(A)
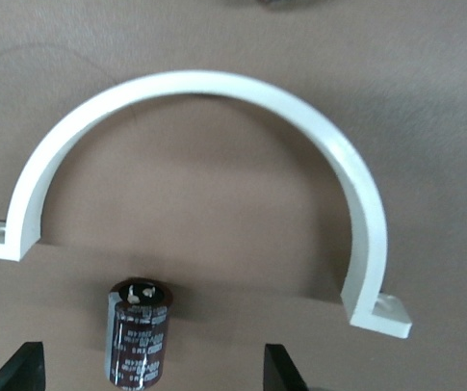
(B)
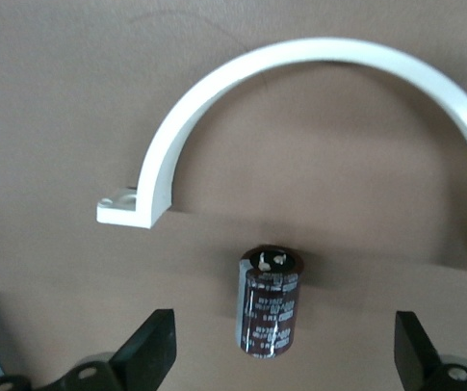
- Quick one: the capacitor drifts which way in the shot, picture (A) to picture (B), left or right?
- Right.
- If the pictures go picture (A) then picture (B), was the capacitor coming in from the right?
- No.
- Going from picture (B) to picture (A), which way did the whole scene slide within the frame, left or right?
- Left.
